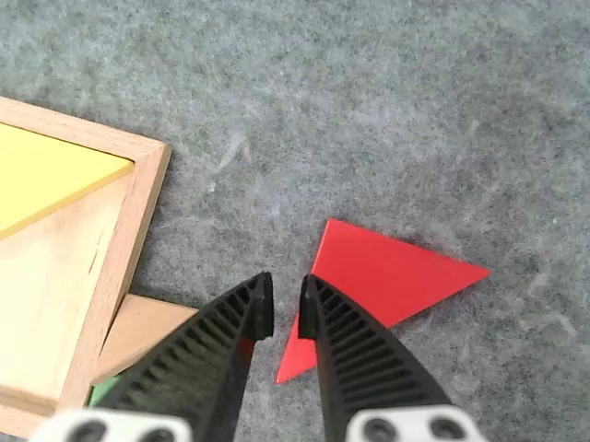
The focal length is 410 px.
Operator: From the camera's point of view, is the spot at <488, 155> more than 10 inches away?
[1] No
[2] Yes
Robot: 1
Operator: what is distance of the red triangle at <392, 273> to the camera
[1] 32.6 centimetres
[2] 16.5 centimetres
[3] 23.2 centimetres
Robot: 2
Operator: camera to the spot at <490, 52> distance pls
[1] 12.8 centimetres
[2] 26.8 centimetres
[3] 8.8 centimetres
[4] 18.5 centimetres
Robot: 4
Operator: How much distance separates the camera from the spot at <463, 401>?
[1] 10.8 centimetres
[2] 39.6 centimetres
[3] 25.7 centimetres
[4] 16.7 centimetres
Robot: 4
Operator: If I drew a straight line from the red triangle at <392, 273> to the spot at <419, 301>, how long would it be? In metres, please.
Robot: 0.016 metres
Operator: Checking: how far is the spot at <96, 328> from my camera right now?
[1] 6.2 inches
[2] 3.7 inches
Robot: 1
